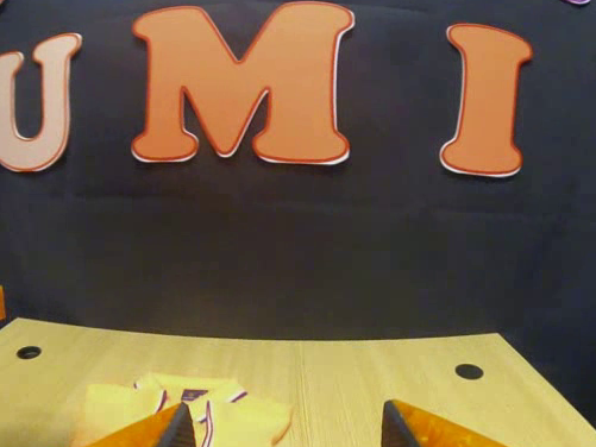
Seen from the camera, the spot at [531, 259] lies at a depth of 0.65 m.
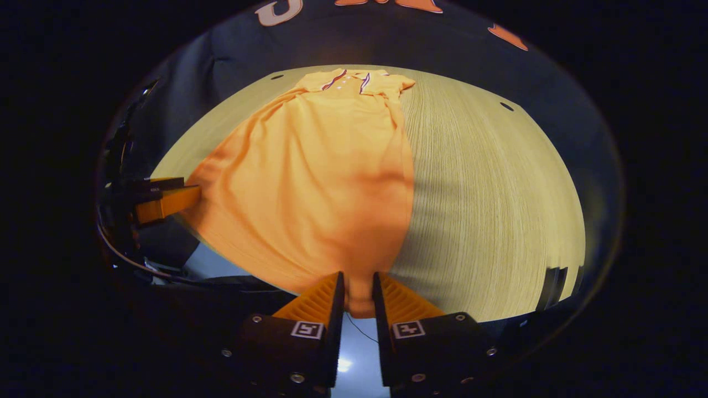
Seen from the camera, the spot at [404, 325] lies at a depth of 0.06 m.
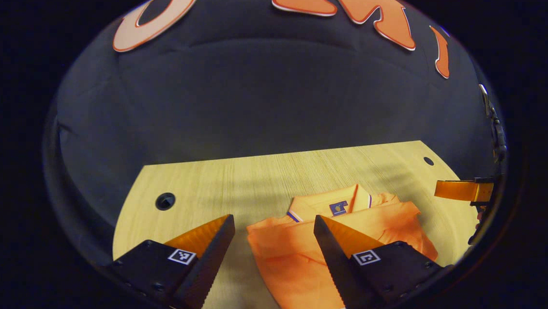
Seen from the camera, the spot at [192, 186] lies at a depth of 0.31 m.
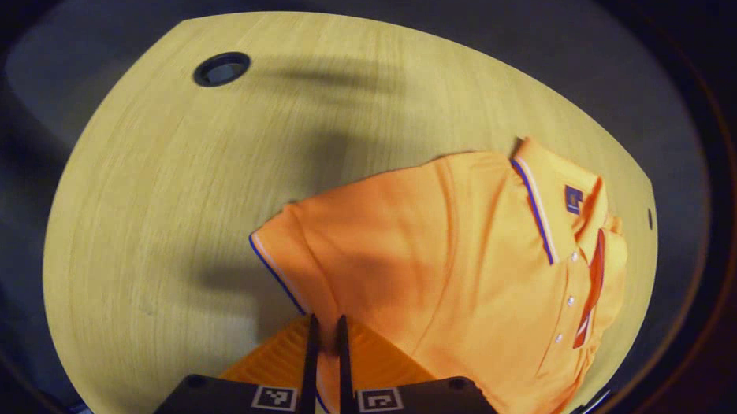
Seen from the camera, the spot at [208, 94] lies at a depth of 0.17 m.
